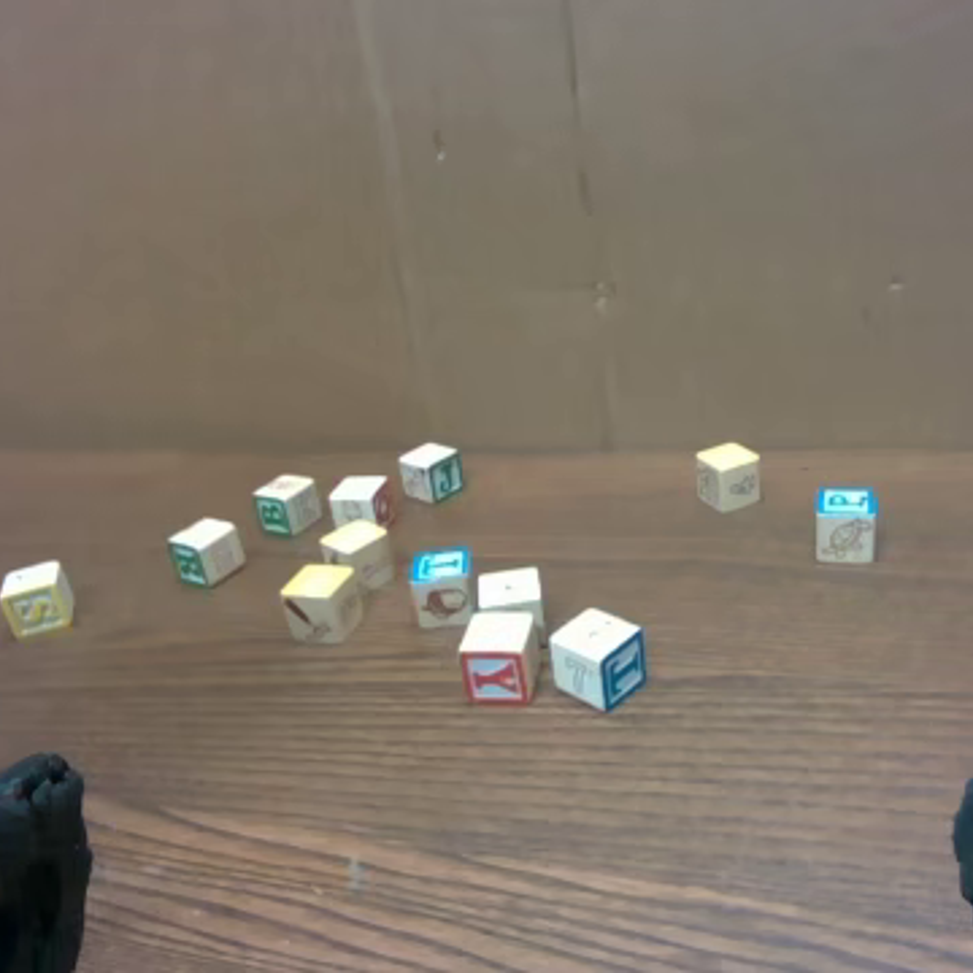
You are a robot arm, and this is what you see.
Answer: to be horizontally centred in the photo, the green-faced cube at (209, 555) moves right.
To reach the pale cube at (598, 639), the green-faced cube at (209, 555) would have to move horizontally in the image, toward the right.
